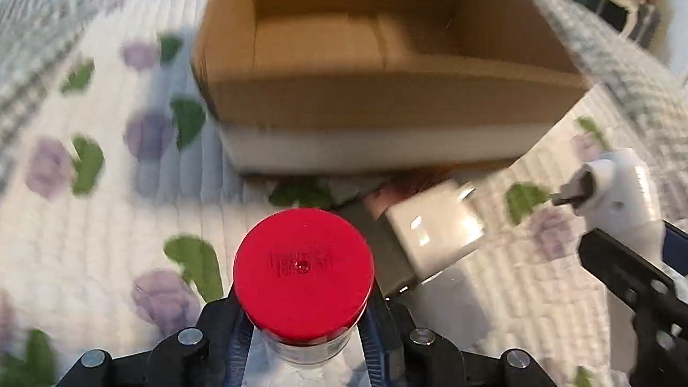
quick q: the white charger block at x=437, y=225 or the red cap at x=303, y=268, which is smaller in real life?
red cap

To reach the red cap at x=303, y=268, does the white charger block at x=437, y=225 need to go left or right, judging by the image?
left

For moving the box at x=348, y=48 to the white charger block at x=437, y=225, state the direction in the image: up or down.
down

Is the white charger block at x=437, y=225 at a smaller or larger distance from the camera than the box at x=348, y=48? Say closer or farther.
closer

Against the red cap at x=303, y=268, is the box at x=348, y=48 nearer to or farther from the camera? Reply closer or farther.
farther

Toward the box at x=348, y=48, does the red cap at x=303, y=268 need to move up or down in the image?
up

